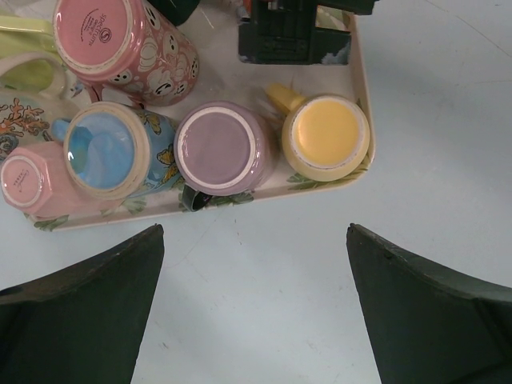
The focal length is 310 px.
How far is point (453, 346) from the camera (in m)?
0.069
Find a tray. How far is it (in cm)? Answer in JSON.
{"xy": [226, 79], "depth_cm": 35.0}
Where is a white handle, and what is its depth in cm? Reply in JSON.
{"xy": [20, 58], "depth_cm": 32.3}
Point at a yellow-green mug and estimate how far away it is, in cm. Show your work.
Location: (326, 128)
Edge pixels: (306, 176), (322, 94)
Span in pixels = √((322 - 306)² + (176 - 94)²) = 84 px
Actual span ≈ 6.4 cm
Depth = focal length × actual span / span in pixels = 310 × 6.4 / 84 = 23.6 cm
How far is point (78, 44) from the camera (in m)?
0.255
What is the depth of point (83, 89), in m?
0.389
